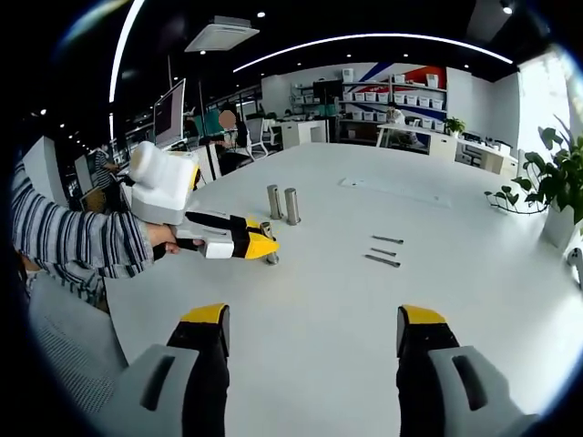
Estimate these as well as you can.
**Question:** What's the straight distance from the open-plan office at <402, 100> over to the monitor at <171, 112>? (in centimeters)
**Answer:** around 507.0 centimetres

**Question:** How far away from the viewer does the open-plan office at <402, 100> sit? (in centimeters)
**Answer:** around 365.2 centimetres

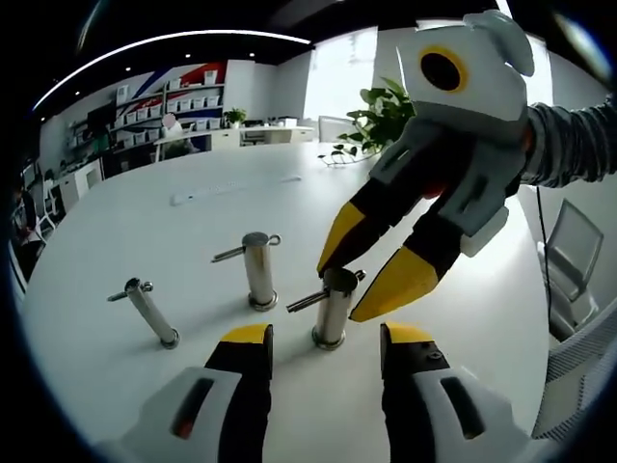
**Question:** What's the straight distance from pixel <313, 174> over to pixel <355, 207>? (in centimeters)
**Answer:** around 43.4 centimetres

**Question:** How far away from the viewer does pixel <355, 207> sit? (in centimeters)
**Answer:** around 12.2 centimetres

